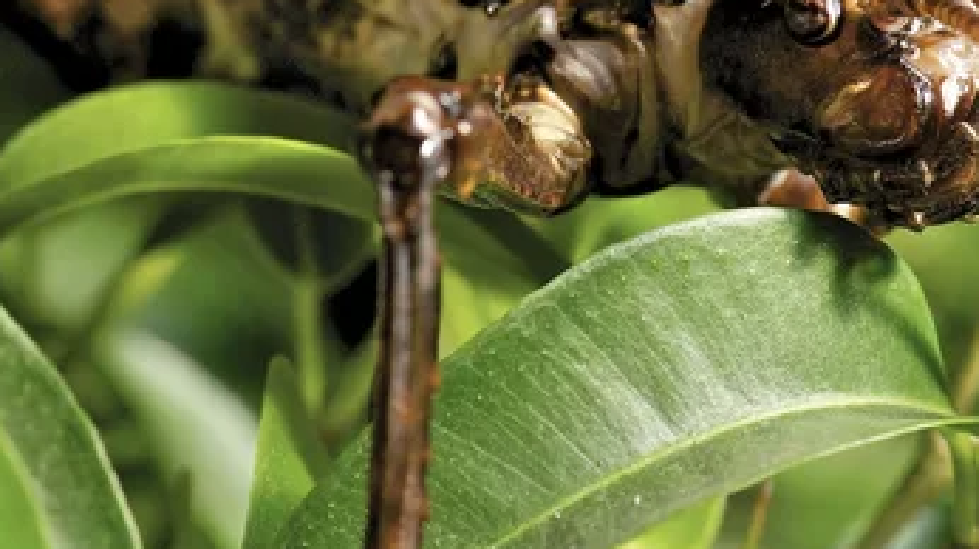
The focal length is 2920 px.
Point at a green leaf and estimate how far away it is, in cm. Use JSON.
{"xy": [227, 168], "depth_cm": 13.2}
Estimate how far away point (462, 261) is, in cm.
13.4
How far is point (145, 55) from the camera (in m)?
0.168
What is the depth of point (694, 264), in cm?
12.2
